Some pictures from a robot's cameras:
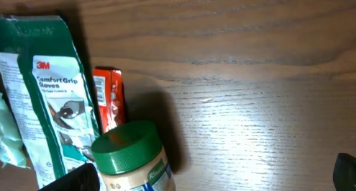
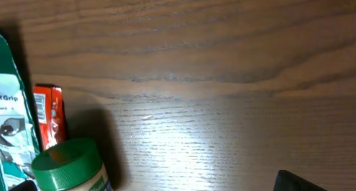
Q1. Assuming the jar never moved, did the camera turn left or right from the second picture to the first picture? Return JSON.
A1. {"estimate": "left"}

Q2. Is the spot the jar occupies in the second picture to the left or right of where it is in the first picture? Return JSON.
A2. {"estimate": "left"}

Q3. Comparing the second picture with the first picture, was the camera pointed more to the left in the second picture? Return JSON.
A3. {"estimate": "no"}

